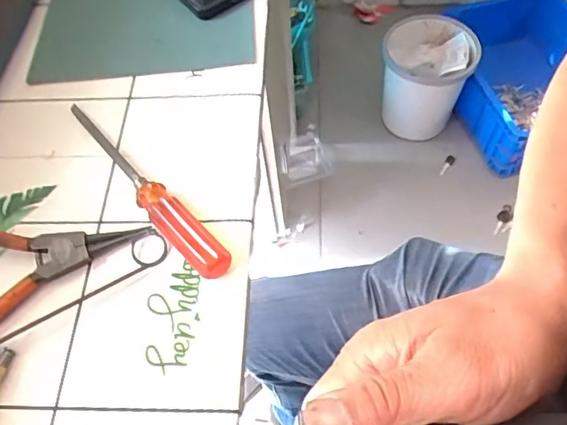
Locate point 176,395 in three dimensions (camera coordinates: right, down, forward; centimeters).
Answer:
(-6.0, 10.2, 28.1)

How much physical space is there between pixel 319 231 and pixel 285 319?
2.084 ft

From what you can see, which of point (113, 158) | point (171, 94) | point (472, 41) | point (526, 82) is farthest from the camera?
point (526, 82)

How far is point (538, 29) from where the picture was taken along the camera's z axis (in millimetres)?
1340

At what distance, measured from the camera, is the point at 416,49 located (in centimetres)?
119.4

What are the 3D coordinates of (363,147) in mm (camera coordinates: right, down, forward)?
(199, -161, 1245)

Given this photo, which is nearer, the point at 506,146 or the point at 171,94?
the point at 171,94

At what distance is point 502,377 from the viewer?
17.7cm

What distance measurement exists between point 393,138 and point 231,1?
896 mm

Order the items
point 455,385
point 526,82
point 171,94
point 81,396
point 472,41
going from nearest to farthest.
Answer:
point 455,385 < point 81,396 < point 171,94 < point 472,41 < point 526,82

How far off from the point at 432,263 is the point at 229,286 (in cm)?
25.8

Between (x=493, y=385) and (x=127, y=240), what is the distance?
0.237m

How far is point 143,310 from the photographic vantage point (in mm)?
307

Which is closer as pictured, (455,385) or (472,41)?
(455,385)

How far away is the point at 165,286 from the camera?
1.029ft

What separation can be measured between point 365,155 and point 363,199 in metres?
0.118

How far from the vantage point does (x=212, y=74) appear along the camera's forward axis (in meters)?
0.400

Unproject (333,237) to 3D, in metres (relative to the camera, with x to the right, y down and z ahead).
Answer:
(0.116, 0.057, 1.161)

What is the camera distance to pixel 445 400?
17.6 cm

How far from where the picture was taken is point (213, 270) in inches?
11.77

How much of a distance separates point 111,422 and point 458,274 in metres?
0.329

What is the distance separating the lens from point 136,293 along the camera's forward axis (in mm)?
312

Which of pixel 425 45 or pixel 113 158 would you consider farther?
pixel 425 45
